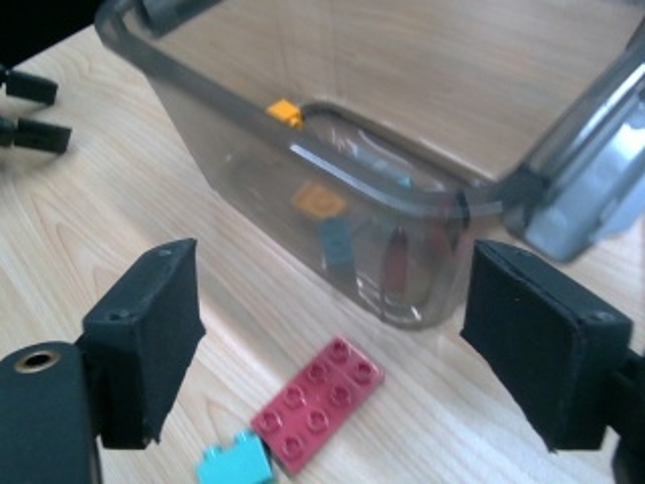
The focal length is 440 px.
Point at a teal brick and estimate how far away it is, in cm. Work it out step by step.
Pixel: (234, 462)
Edges: (204, 457), (271, 457)
Size in the image = 271 − 204 = 67 px
Real size ≈ 3.1 cm
Distance from the camera = focal length × real size ÷ size in the image = 440 × 3.1 ÷ 67 = 20.4 cm
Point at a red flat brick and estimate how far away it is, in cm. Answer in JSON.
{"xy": [319, 400], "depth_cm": 21.1}
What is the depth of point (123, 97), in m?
0.410
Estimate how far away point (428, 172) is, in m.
0.295
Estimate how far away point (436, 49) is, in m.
0.263
